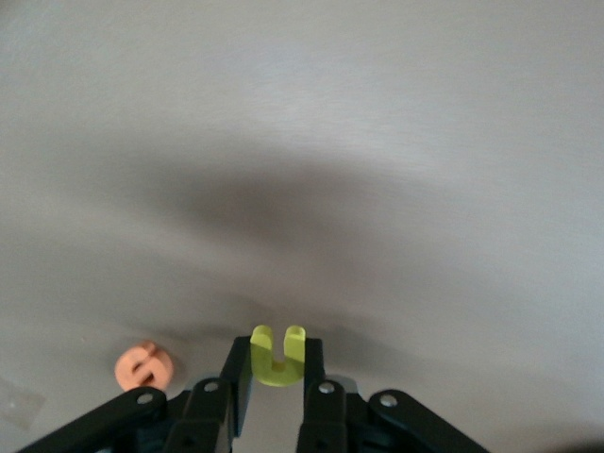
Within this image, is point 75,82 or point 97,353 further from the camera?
point 97,353

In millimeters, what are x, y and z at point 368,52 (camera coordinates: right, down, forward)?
(27, -75, 155)

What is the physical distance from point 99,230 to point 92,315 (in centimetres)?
4.3

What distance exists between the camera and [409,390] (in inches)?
7.21

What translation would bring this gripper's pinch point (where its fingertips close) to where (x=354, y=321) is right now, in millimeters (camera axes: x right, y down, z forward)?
(35, -15, 13)

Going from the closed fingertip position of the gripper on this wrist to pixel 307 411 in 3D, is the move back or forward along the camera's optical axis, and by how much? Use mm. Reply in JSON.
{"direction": "back", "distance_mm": 58}

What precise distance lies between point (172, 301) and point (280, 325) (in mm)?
54

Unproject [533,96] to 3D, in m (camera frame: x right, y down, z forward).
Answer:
(0.100, -0.057, 0.157)

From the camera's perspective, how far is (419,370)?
18.1 cm

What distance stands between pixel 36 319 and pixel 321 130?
16.6 cm

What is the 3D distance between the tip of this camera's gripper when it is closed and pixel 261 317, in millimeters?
23

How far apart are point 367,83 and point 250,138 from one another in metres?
0.056

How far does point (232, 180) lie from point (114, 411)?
0.099 meters

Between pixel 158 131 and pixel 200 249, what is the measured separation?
0.185 feet

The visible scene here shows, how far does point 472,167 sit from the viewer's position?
163 mm

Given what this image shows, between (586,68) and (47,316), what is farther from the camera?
(47,316)

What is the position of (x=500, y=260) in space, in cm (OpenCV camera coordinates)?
(9.2, 1.5, 17.1)

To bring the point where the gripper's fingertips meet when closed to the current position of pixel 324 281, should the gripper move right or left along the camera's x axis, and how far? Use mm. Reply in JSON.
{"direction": "right", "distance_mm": 20}

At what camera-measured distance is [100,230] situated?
170 mm

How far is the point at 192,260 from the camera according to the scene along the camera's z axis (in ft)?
0.565

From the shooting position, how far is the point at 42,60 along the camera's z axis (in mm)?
157

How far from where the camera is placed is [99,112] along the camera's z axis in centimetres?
16.0

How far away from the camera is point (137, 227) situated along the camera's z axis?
0.556ft

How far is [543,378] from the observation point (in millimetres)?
181
